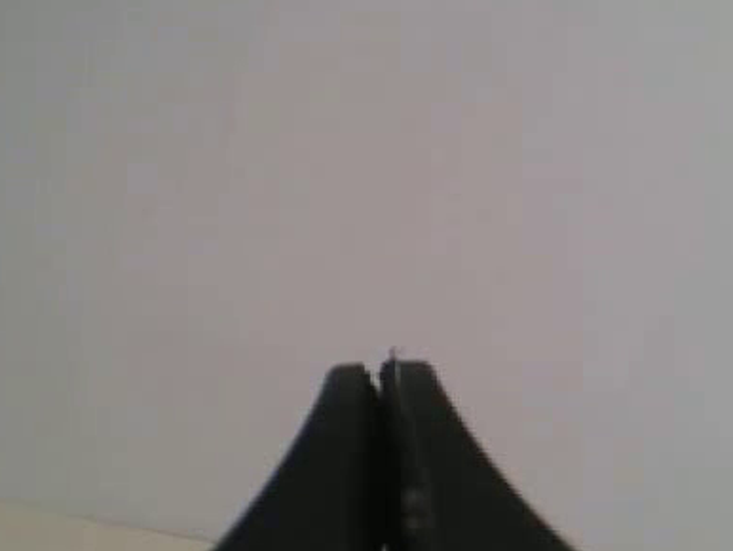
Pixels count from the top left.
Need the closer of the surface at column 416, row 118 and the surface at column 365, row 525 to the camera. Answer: The surface at column 365, row 525
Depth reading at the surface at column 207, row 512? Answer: 70cm
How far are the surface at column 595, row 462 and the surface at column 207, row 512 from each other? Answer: 29cm
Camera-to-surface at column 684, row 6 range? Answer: 64cm
